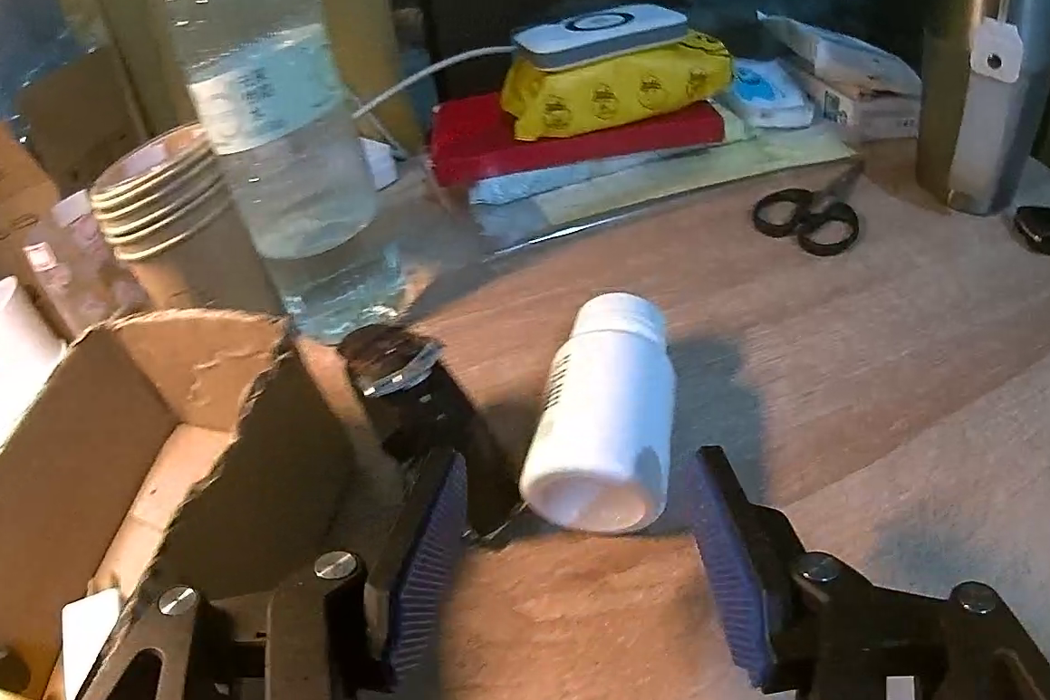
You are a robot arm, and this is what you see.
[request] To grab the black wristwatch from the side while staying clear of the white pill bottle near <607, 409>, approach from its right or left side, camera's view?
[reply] left
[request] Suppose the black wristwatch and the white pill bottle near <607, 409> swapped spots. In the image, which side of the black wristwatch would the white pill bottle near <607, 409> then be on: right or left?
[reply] left
